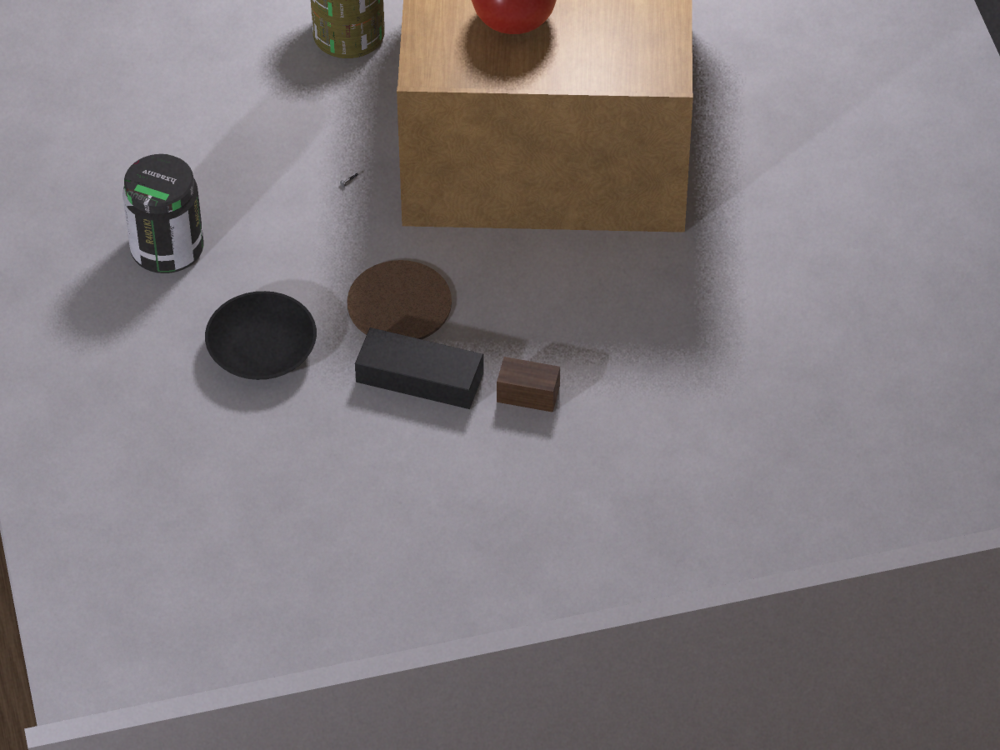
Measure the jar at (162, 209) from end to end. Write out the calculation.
Physical span ≈ 12.0 cm
Opposite edges: (156, 154), (169, 272)
Span in the image = sqrt((169 - 156)^2 + (272 - 154)^2) = 119 px
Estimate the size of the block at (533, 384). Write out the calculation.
Physical span ≈ 5.9 cm
Opposite edges: (498, 378), (558, 389)
Span in the image = sqrt((558 - 498)^2 + (389 - 378)^2) = 61 px
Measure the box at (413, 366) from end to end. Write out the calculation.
Physical span ≈ 12.0 cm
Opposite edges: (359, 353), (479, 382)
Span in the image = sqrt((479 - 359)^2 + (382 - 353)^2) = 123 px
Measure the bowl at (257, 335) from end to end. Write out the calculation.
Physical span ≈ 10.7 cm
Opposite edges: (205, 335), (316, 335)
Span in the image = 316 - 205 = 111 px
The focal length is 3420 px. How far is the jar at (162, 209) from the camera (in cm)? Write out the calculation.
Distance = focal length * physical span / span in the image = 3420 * 12.0 / 119 = 344.9 cm
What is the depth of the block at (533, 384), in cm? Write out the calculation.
Distance = focal length * physical span / span in the image = 3420 * 5.9 / 61 = 330.8 cm
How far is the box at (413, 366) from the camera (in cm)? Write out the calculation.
Distance = focal length * physical span / span in the image = 3420 * 12.0 / 123 = 333.7 cm
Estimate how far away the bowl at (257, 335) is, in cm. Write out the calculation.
Distance = focal length * physical span / span in the image = 3420 * 10.7 / 111 = 329.7 cm
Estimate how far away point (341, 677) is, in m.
2.953
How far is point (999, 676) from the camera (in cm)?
321.3
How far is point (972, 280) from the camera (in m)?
3.382
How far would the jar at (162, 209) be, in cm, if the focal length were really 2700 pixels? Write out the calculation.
Distance = focal length * physical span / span in the image = 2700 * 12.0 / 119 = 272.3 cm
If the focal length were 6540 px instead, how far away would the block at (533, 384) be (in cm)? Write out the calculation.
Distance = focal length * physical span / span in the image = 6540 * 5.9 / 61 = 632.6 cm
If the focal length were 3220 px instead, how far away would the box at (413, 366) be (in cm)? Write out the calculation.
Distance = focal length * physical span / span in the image = 3220 * 12.0 / 123 = 314.1 cm
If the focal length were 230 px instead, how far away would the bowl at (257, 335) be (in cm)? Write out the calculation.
Distance = focal length * physical span / span in the image = 230 * 10.7 / 111 = 22.2 cm
